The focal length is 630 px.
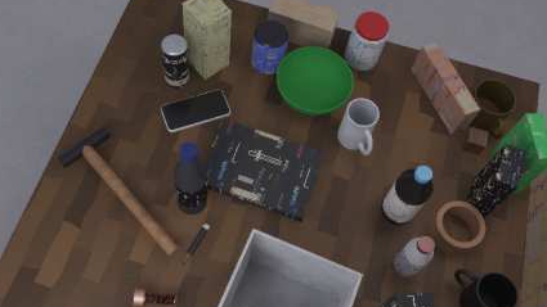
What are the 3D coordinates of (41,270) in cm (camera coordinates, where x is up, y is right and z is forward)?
(-22.0, -43.5, 117.7)

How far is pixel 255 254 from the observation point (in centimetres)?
117.4

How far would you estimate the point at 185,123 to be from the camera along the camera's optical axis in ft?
4.37

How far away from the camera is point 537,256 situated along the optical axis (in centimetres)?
156.5

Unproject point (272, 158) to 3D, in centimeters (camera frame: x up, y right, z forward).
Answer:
(-1.1, -0.2, 129.7)

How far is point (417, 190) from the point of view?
1153 mm

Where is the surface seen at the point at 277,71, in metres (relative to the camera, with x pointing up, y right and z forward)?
(0.178, 0.009, 1.349)

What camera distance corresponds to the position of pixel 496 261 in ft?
4.15

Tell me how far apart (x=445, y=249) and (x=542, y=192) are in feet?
1.77

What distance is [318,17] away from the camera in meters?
1.39

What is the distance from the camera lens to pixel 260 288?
1.20 meters

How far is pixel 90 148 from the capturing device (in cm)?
127.1

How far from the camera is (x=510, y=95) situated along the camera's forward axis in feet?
4.49
